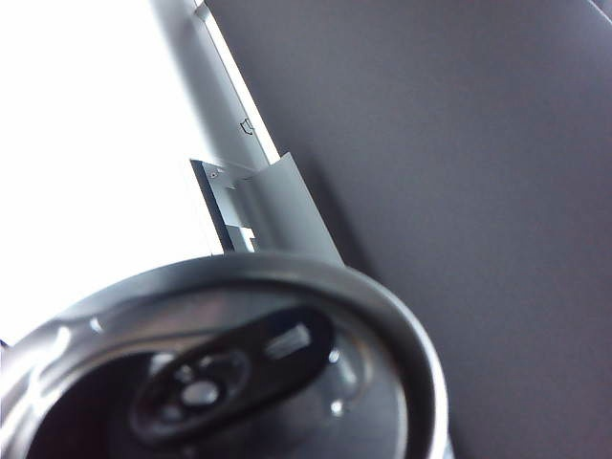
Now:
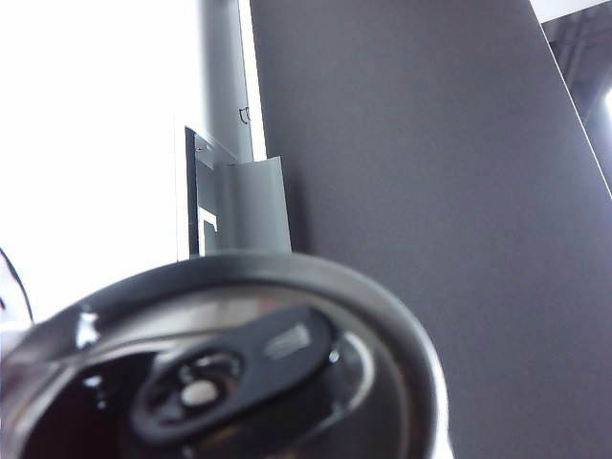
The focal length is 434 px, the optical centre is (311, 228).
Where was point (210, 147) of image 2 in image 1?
[222, 169]
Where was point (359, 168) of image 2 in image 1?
[369, 132]
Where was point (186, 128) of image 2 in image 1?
[192, 160]
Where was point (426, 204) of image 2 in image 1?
[447, 140]
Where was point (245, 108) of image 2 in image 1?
[244, 120]
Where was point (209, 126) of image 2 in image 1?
[215, 150]
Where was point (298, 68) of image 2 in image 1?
[279, 61]
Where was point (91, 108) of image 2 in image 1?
[93, 178]
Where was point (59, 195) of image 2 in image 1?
[89, 266]
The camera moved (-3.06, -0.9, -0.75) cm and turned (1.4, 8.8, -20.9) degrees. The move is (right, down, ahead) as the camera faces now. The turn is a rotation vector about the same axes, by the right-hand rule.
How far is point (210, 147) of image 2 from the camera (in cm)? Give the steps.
In image 1: (222, 169)
Lens distortion: small
With the camera's turn undone = (222, 169) rotated by (-1.4, -8.8, 20.9) degrees = (178, 136)
Parallax in x = 178 − 210 = -32 px
Pixels from centre = 178 − 311 = -133 px
Depth = (focal length × move right − pixels from centre × move ahead) ÷ parallax = (434 × (-3.06) − (-133) × (-0.75)) ÷ (-32) = (-1328.04 − 99.75) ÷ (-32) = -1427.79 ÷ (-32) = 44.6 cm
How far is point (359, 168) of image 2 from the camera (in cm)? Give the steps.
In image 1: (369, 132)
Lens distortion: small
With the camera's turn undone = (369, 132) rotated by (-1.4, -8.8, 20.9) degrees = (331, 159)
Parallax in x = 331 − 359 = -28 px
Pixels from centre = 331 − 311 = 20 px
Depth = (focal length × move right − pixels from centre × move ahead) ÷ parallax = (434 × (-3.06) − 20 × (-0.75)) ÷ (-28) = (-1328.04 − (-15)) ÷ (-28) = -1313.04 ÷ (-28) = 46.9 cm
